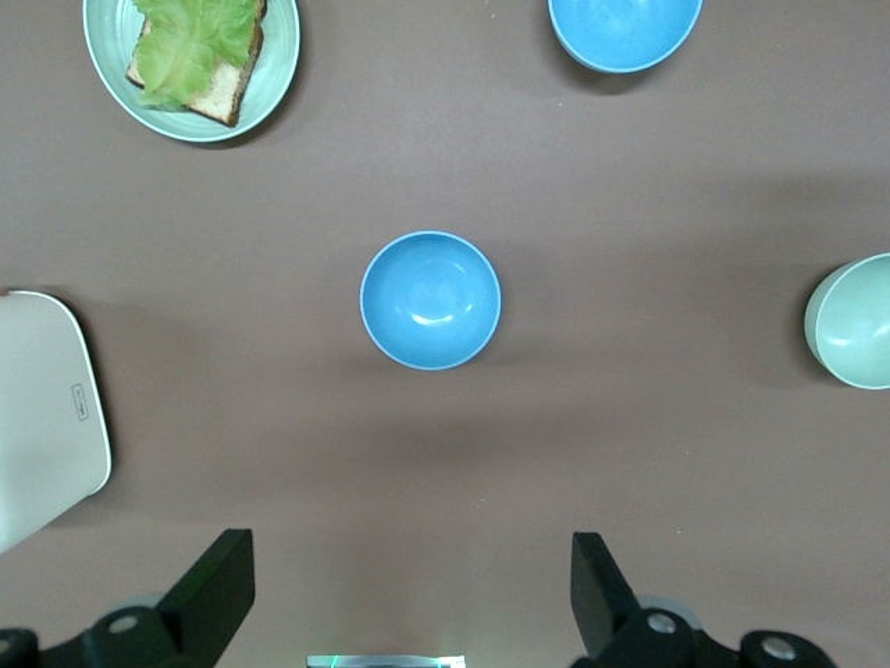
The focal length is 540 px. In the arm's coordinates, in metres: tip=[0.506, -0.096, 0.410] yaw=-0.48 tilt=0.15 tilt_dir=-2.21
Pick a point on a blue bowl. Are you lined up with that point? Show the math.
Blue bowl: at (431, 288)
Spot straight below the gripper: (448, 310)
Error right in the picture: about -0.016 m
Error up in the picture: about 0.023 m
Picture right, in the arm's axes = (cos(yaw), sin(yaw)) = (cos(-0.48), sin(-0.48)) = (0.887, -0.462)
Picture up, in the arm's axes = (-sin(yaw), cos(yaw)) = (0.462, 0.887)
Move = error right * picture right + error up * picture up = -0.016 * (0.887, -0.462) + 0.023 * (0.462, 0.887) = (-0.004, 0.028) m
New position = tip + move = (0.506, -0.096) + (-0.004, 0.028) = (0.502, -0.068) m
Distance to move = sqrt((-0.004)^2 + 0.028^2) = 0.028 m
Lined up (within 0.02 m)? 0.028 >= 0.02, so no
